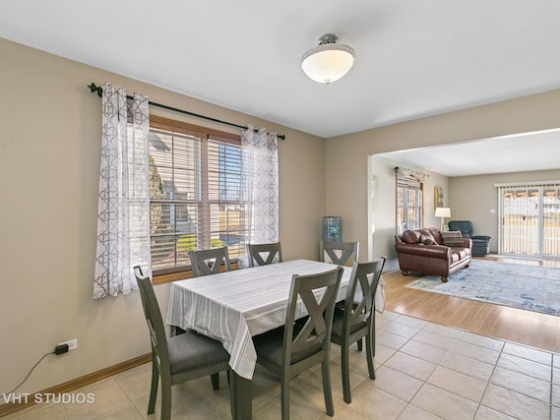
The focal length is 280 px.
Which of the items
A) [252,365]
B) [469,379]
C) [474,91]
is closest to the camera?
[252,365]

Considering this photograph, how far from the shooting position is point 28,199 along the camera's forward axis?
1.98 meters

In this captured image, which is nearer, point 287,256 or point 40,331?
point 40,331

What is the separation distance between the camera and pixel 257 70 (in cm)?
243

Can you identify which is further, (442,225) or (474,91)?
(442,225)

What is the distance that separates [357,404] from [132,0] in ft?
9.75

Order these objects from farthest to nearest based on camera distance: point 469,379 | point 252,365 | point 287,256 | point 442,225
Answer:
point 442,225, point 287,256, point 469,379, point 252,365

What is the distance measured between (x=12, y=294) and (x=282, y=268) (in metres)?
2.15

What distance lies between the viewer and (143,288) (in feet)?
5.13

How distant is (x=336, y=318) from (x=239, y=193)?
1817 mm

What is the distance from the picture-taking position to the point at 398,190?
6.67m

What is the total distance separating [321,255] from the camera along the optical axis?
463 centimetres

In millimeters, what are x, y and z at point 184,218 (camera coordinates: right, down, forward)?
(-1021, 94, 2917)

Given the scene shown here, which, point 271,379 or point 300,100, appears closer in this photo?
point 271,379

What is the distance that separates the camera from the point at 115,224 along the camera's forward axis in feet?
7.50

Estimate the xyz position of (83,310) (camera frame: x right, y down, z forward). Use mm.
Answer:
(-1617, 823, 2216)

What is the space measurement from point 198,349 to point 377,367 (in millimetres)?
1633

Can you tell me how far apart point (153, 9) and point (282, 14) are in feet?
2.60

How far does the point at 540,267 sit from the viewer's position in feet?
21.8

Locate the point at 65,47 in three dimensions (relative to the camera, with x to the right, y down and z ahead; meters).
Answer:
(-1.62, -1.22, 2.03)

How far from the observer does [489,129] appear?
320 centimetres

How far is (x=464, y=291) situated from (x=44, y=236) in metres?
5.62

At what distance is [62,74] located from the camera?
2147 mm
